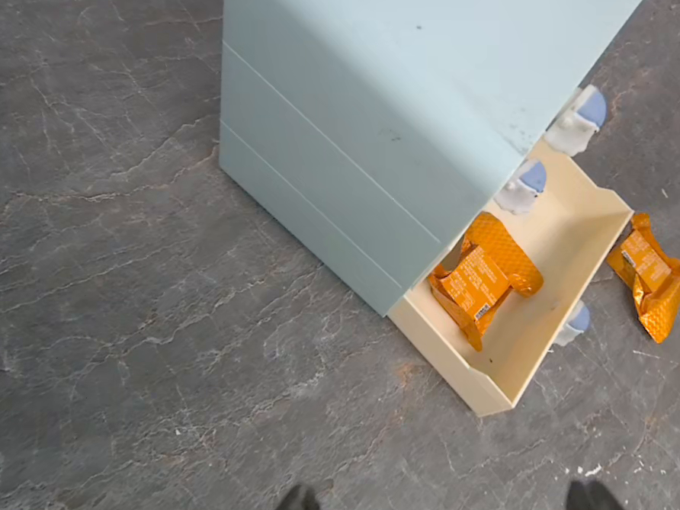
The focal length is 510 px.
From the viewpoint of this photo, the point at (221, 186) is 13 in away.
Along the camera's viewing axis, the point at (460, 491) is 11 in out.
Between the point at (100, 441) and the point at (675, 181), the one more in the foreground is the point at (100, 441).
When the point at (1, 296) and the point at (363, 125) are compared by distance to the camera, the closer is the point at (363, 125).
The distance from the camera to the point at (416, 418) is 12 in.
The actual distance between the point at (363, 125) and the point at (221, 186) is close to 6 in.
